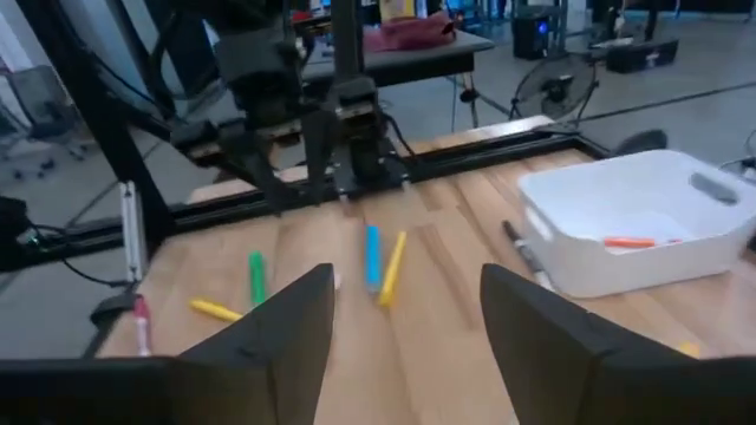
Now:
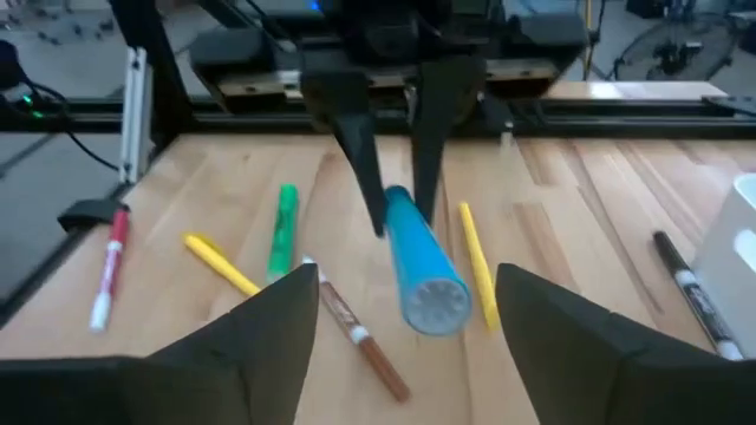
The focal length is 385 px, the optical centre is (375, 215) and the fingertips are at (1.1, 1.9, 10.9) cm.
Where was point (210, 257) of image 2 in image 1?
[213, 309]
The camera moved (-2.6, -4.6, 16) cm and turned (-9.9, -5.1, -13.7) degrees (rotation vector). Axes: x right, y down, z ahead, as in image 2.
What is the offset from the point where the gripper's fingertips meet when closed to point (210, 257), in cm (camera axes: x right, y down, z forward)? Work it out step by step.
In image 1: (213, 309)
Lens distortion: small
With the camera's turn undone = (213, 309) rotated by (9.9, 5.1, 13.7) degrees = (245, 205)
Disparity in y = 205 - 257 = -52 px
Pixels from centre = 205 - 215 = -10 px
Depth = (focal length · move down - pixels from centre · move ahead) / disparity = (385 · (-4.6) - (-10) · 16) / (-52) = (-1771 - (-160)) / (-52) = -1611 / (-52) = 31.0 cm
Right of the camera = (x - centre x) · depth / focal length = (210 - 375) · 31.0 / 385 = -13.3 cm
Down from the camera = (y - centre y) · depth / focal length = (257 - 215) · 31.0 / 385 = 3.4 cm
Offset = (right, down, depth) - fingertips = (-13.3, 3.4, 31.0) - (1.1, 1.9, 10.9) = (-14.4, 1.5, 20.1) cm
Between the fingers? no
